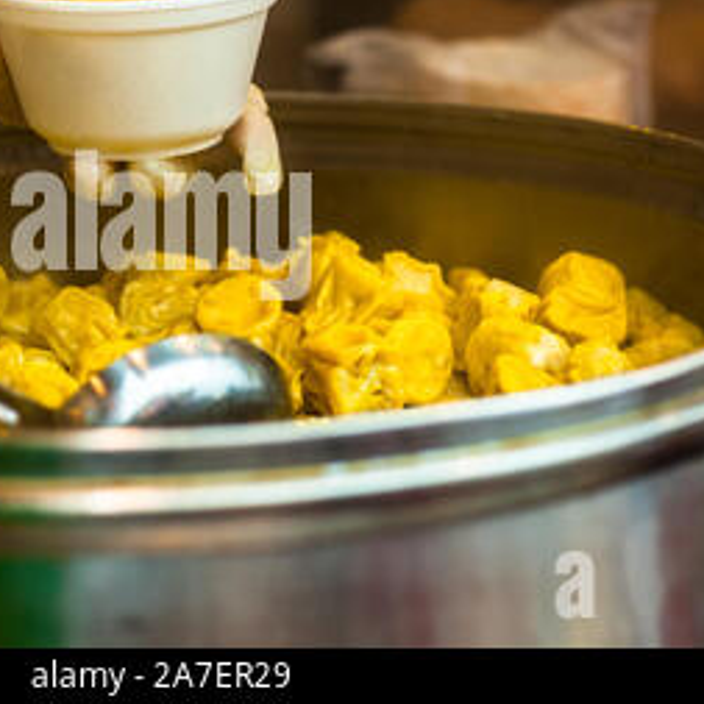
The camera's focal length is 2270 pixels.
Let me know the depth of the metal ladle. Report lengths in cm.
83.5 cm.
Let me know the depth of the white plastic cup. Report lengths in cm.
87.4 cm.
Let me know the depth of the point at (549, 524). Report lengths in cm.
77.0 cm.
